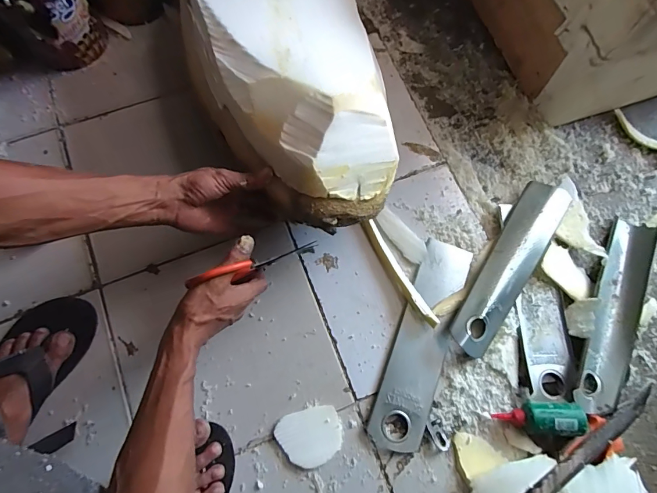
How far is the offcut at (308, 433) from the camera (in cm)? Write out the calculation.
Edge pixels: (273, 436), (342, 436)
Actual span ≈ 9.6 cm
Span in the image = 342 - 273 = 69 px
Focal length ≈ 400 px
Depth = focal length * actual span / span in the image = 400 * 9.6 / 69 = 55.7 cm
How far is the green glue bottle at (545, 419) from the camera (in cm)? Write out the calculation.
Edge pixels: (490, 414), (588, 421)
Actual span ≈ 13.5 cm
Span in the image = sqrt((588 - 490)^2 + (421 - 414)^2) = 98 px
Depth = focal length * actual span / span in the image = 400 * 13.5 / 98 = 55.1 cm
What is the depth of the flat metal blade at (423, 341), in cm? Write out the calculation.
Edge pixels: (450, 244), (389, 450)
Actual span ≈ 31.8 cm
Span in the image = sqrt((450 - 389)^2 + (450 - 244)^2) = 215 px
Depth = focal length * actual span / span in the image = 400 * 31.8 / 215 = 59.2 cm
